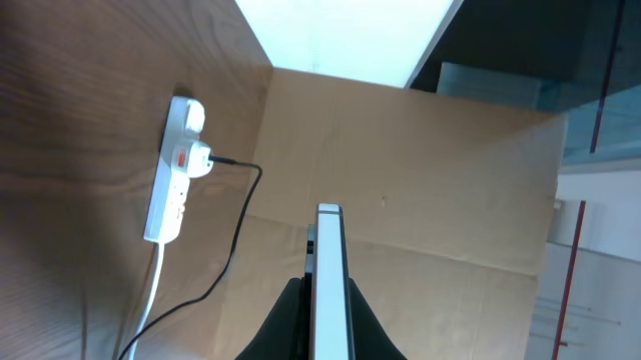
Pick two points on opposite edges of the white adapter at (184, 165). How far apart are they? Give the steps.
Physical size ≈ 20.4 cm
Edges: (169, 241), (198, 102)
Size in pixels = sqrt((198 - 169)^2 + (241 - 102)^2) = 142 px
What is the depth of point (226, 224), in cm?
77.3
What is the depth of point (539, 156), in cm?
78.9
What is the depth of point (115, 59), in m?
0.33
